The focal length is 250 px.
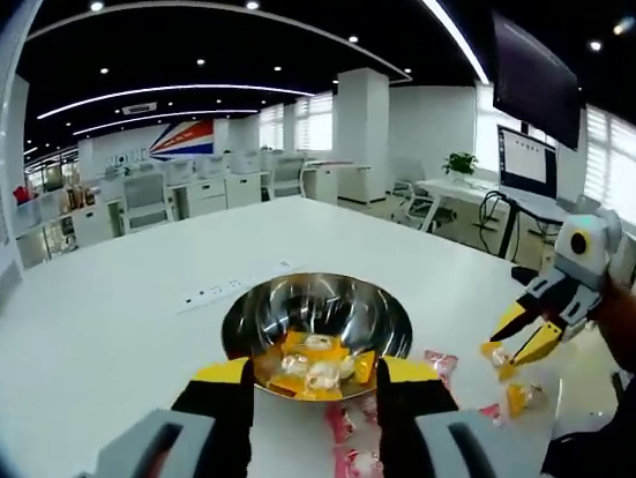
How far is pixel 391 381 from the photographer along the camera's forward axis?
0.076m

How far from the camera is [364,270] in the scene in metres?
0.529

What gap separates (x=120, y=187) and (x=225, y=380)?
2.239 meters

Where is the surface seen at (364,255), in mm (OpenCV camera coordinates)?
(115, 41, 597)

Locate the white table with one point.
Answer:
(89,334)

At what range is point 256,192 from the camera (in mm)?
2489

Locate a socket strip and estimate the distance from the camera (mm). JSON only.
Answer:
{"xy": [216, 296], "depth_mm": 426}

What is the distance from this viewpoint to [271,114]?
5808 mm

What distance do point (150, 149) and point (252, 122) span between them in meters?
3.409

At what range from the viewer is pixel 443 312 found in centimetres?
38.0

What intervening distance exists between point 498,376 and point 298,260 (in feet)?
1.563

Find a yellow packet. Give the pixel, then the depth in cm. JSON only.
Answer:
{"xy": [496, 356], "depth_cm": 25.3}

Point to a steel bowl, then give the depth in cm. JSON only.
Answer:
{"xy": [312, 305], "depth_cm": 30.8}

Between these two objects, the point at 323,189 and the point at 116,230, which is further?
the point at 323,189

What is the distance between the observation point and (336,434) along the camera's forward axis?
18.5 centimetres

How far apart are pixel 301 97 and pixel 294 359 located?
20.461 feet

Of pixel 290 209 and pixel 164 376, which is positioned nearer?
pixel 164 376

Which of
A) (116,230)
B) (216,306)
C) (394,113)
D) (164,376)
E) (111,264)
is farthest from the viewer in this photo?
(394,113)

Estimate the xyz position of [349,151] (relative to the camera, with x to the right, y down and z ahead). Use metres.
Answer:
(0.561, -1.567, 4.163)

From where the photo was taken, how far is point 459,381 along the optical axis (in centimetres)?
23.8

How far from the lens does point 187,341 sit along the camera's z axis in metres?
0.308
